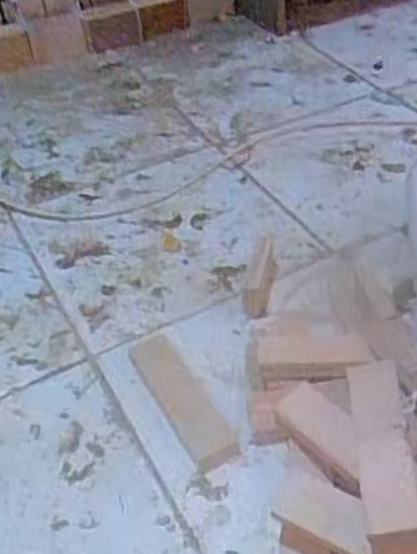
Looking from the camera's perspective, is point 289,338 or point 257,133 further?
point 257,133

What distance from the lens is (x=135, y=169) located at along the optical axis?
99.4cm

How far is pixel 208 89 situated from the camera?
44.95 inches

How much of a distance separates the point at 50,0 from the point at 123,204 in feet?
1.60

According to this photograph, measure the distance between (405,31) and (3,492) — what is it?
3.144 ft

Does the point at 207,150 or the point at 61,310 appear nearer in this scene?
the point at 61,310

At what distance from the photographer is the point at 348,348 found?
669mm

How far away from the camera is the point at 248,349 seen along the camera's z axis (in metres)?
0.69

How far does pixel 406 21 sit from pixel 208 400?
83.6cm

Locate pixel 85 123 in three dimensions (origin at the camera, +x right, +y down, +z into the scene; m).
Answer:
(-0.184, -0.232, 1.101)

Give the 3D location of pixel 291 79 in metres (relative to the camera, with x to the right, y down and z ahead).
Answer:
(0.133, -0.317, 1.145)

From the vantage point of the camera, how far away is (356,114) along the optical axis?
1.05 metres

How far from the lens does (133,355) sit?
2.404 feet

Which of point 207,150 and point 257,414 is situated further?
point 207,150

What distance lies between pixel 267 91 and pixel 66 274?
0.49 meters

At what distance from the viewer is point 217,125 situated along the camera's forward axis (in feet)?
3.51

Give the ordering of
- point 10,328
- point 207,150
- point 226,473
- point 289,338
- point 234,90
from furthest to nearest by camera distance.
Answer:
point 234,90 > point 207,150 > point 10,328 > point 289,338 > point 226,473

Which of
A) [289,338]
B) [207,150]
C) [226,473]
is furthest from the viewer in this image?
[207,150]

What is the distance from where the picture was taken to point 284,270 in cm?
82.2

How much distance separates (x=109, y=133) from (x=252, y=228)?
0.33m

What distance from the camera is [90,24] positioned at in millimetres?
1253

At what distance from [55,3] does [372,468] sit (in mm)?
992

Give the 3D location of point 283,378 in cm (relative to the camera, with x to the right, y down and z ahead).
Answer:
(7.0, 9.4, 66.1)
